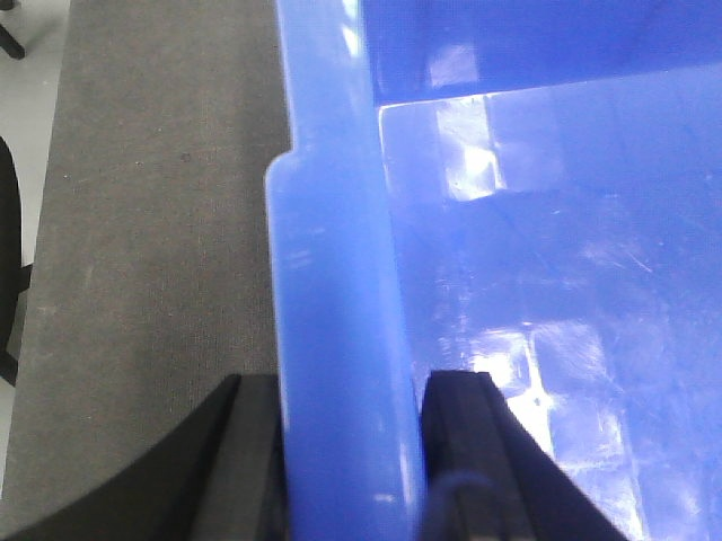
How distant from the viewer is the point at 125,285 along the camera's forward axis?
0.397 metres

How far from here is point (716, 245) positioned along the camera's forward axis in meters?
0.276

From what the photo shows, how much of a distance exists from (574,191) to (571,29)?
77mm

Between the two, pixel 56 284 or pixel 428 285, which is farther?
pixel 56 284

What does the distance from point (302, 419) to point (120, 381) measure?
329mm

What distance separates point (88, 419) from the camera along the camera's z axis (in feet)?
1.234

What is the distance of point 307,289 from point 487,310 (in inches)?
7.21

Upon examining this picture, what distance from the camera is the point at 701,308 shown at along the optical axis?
0.889ft

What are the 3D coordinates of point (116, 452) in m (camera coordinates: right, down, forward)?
(-0.151, 0.136, 0.368)

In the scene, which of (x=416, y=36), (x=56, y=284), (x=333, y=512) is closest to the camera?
(x=333, y=512)

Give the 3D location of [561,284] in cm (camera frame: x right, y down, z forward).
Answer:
(9.9, 1.8, 25.8)

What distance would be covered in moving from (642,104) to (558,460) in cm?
17.5

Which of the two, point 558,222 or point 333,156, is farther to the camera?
point 558,222

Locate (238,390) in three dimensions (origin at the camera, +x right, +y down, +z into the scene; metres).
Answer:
(-0.019, 0.025, 0.096)

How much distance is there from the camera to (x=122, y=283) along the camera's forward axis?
398mm

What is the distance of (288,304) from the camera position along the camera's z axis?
0.274 feet

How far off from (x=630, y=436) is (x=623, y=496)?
0.029 m

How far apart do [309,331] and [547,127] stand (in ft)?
0.761

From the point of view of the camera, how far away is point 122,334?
0.379 m

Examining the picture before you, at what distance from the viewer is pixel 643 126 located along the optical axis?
0.939 feet

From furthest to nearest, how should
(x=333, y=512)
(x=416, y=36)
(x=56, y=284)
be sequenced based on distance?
(x=56, y=284) → (x=416, y=36) → (x=333, y=512)

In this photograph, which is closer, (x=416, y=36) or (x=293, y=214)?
(x=293, y=214)

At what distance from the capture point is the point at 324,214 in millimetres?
86
